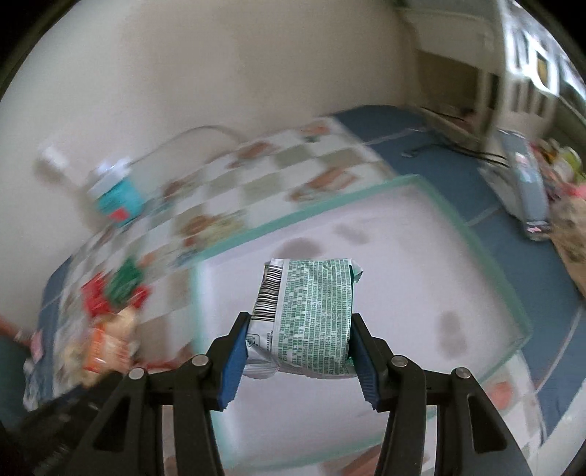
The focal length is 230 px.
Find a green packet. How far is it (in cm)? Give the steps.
Location: (302, 314)
Edge pixels: (252, 315), (350, 321)
Span in the image = sqrt((350 - 252)^2 + (321 - 315)^2) = 98 px
Real span ≈ 4.8 cm
Distance = focal length * real span / span in the image = 230 * 4.8 / 98 = 11.3 cm
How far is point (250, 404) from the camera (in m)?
0.173
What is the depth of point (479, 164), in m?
0.271
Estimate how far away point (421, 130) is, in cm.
35.0
